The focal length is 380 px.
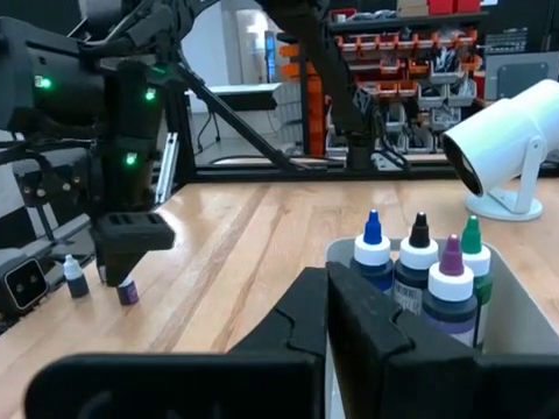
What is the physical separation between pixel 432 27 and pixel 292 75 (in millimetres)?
962

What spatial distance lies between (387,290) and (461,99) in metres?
2.059

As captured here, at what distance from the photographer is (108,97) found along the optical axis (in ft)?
1.023

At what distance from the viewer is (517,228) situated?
500 mm

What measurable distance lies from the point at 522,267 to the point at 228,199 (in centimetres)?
46.6

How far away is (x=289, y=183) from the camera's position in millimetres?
752

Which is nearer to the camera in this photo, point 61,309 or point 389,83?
point 61,309

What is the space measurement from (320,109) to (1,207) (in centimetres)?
203.3

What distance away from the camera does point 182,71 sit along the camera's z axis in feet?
2.364

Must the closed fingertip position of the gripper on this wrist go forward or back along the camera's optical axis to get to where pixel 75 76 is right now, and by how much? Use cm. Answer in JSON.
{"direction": "forward", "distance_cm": 17.4}

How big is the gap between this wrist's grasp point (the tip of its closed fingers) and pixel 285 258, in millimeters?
371

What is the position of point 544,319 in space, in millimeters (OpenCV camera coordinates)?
(160, 66, 222)

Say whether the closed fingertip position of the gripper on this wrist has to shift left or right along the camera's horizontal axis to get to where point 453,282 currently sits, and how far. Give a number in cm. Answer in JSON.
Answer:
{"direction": "right", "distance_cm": 9.6}

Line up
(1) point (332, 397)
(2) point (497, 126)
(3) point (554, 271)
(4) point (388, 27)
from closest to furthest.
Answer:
(1) point (332, 397) < (3) point (554, 271) < (2) point (497, 126) < (4) point (388, 27)

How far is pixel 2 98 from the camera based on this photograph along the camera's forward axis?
0.260 meters

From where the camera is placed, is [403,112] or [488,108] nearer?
[488,108]

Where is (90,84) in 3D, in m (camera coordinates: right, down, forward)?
(-0.145, -0.096, 0.291)

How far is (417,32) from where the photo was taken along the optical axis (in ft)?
6.739

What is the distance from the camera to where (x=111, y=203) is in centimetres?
33.1

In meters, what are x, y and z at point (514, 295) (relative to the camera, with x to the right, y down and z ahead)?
(0.165, 0.060, 0.259)

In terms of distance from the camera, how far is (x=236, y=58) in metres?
4.463

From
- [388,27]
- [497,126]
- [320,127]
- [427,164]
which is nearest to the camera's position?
[497,126]

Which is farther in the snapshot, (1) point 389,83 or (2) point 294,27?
(1) point 389,83

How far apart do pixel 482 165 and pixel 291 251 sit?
0.914ft

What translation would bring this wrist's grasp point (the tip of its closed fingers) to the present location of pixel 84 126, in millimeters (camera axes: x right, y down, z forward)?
(-167, -85, 193)

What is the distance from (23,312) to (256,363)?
1.527 ft

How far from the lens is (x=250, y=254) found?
1.632 ft
